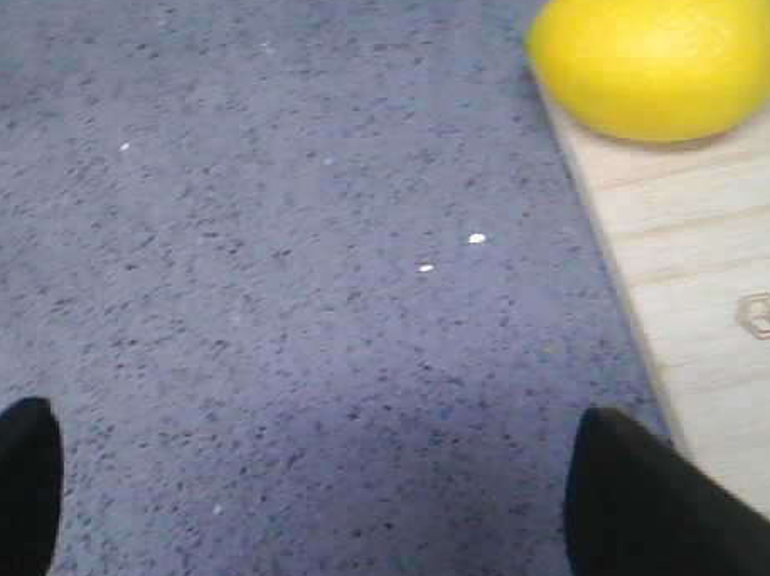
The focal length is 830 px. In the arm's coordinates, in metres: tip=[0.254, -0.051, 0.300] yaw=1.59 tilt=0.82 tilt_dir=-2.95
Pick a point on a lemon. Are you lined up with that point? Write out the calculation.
Lemon: at (659, 44)
Going straight down, the gripper lands at: (398, 559)
Offset right in the image ≈ 0.092 m
Offset up in the image ≈ 0.151 m
Image right, in the arm's axes = (cos(yaw), sin(yaw)) = (cos(1.59), sin(1.59)) = (-0.019, 1.000)
Image up, in the arm's axes = (-sin(yaw), cos(yaw)) = (-1.000, -0.019)
Move = offset right × image right + offset up × image up = 0.092 × (-0.019, 1.000) + 0.151 × (-1.000, -0.019) = (-0.153, 0.089) m
New position = tip + move = (0.254, -0.051) + (-0.153, 0.089) = (0.101, 0.038) m
Length of the move = √((-0.153)² + 0.089²) = 0.177 m
Lined up (within 0.02 m)? 0.177 ≥ 0.02, so no
